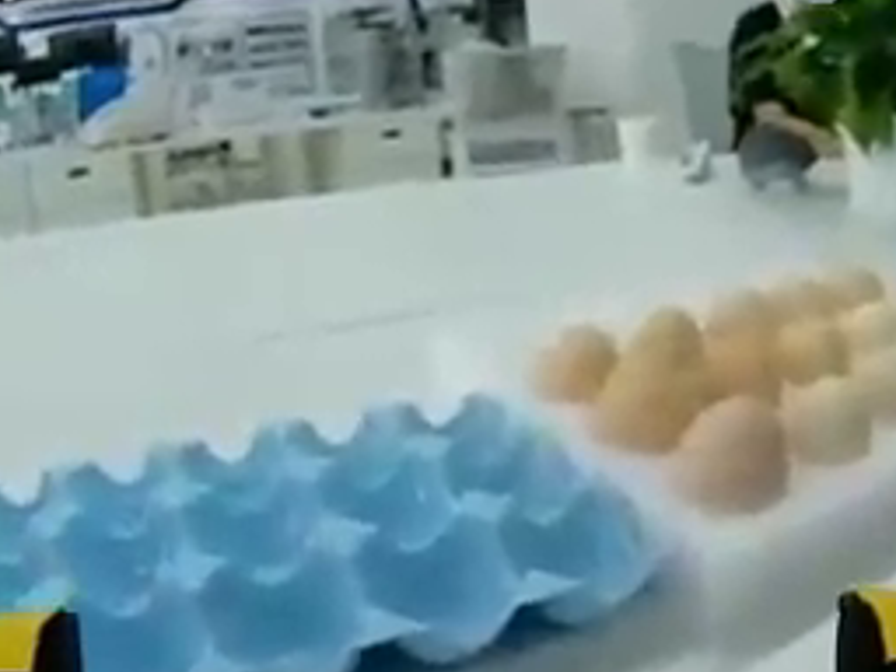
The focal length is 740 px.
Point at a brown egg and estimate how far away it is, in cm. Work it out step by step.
Pixel: (568, 372)
Opposite edges: (542, 399), (606, 334)
Span in pixels = √((606 − 542)² + (399 − 334)²) = 91 px
True span ≈ 4.1 cm
Distance from the camera = focal length × true span ÷ span in pixels = 740 × 4.1 ÷ 91 = 33.3 cm
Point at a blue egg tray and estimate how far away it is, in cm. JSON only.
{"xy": [264, 565], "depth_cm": 21.2}
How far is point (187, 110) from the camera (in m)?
3.107
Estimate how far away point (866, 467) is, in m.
0.242
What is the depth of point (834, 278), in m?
0.420
